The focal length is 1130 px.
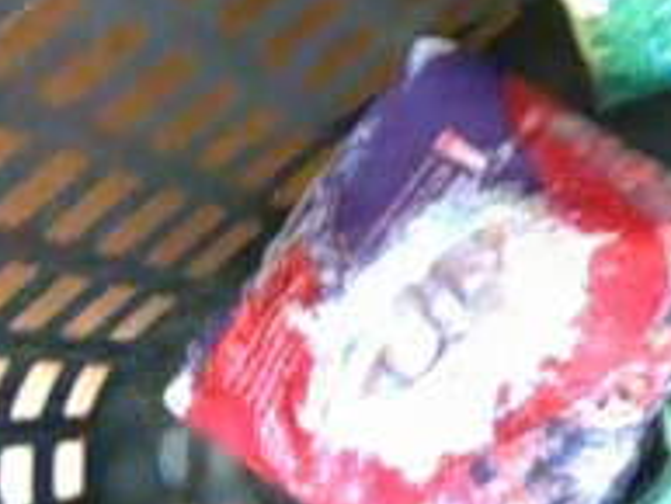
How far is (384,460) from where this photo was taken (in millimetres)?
307

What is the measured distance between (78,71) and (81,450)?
0.165m

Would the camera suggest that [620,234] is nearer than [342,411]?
Yes

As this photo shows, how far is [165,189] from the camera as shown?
12.73 inches

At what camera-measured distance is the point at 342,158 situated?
32.7 centimetres

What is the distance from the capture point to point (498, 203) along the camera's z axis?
29.9 cm

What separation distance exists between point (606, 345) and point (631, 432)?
25 millimetres

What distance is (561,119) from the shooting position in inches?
12.16

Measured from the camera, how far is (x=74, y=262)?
328 mm

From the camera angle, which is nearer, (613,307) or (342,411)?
(613,307)

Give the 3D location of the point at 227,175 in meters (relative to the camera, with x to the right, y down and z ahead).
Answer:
(-0.029, -0.022, 0.336)

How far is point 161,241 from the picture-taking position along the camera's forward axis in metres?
0.346

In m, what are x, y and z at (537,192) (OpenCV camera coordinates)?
(0.053, -0.015, 0.296)

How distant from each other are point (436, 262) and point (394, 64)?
0.067 m

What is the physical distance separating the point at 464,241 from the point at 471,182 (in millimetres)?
16

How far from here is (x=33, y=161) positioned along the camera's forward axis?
0.280 meters

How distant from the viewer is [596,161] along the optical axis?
300 millimetres

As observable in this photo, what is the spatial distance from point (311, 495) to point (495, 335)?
0.067m

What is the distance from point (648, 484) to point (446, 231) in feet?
0.297

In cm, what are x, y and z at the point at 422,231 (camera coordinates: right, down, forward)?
(2.4, -0.6, 30.6)
